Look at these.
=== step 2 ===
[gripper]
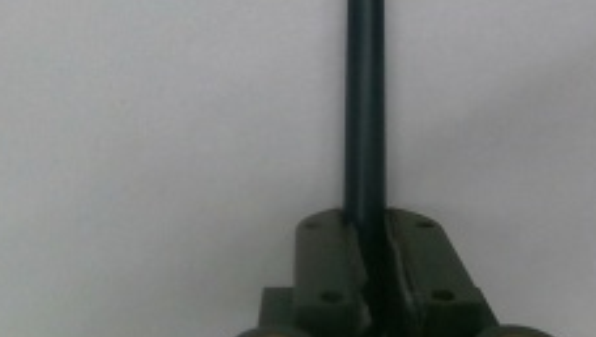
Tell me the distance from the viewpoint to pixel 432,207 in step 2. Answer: 10.8 cm.
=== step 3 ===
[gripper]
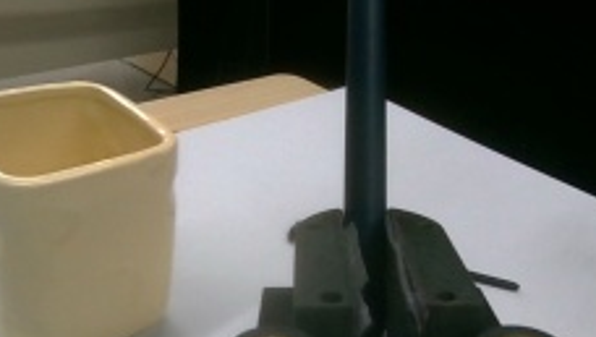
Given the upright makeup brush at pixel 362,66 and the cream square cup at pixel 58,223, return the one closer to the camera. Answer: Pretty sure it's the upright makeup brush.
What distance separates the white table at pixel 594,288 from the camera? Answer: The camera is 39.9 cm from the white table at pixel 594,288.
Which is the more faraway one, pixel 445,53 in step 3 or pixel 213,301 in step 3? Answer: The more distant is pixel 445,53 in step 3.
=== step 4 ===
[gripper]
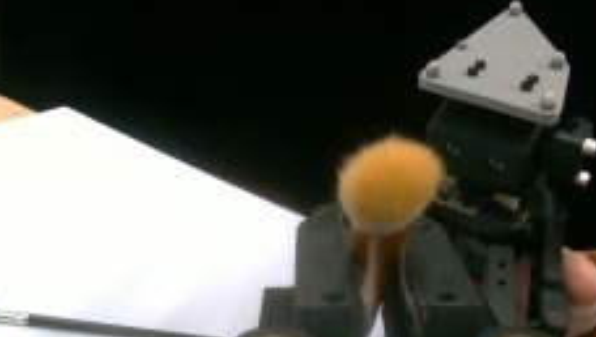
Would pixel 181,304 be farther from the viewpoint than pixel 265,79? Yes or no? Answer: No.
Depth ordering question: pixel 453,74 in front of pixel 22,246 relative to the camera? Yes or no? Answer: Yes.
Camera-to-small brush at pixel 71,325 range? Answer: Roughly 31.8 cm from the viewpoint.
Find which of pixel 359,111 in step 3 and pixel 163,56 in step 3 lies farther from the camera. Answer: I think pixel 163,56 in step 3.
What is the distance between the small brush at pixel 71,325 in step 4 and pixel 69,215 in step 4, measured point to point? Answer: Straight line: 12.6 cm.
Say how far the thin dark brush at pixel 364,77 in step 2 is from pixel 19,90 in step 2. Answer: approx 6.3 cm
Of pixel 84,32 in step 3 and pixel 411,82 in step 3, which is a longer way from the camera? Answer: Probably pixel 84,32 in step 3.
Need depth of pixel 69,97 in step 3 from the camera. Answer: Estimated at 28.4 cm.
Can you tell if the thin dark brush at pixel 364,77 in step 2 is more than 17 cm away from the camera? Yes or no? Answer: No.
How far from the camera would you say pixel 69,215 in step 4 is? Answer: 42.3 cm from the camera.
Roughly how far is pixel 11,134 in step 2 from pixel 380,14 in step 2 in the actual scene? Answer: Approximately 7.2 cm.
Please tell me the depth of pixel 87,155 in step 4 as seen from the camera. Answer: It's roughly 51.6 cm from the lens.
